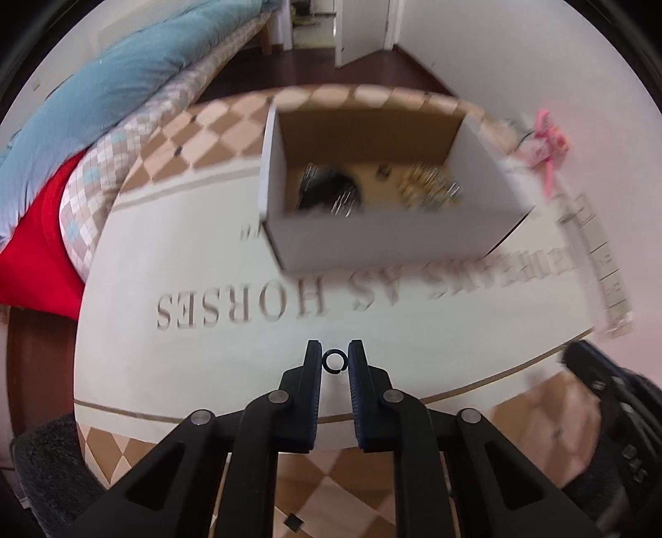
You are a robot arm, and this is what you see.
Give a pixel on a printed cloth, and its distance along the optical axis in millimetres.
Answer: column 232, row 364, 163 mm
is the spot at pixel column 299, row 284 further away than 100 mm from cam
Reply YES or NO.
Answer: YES
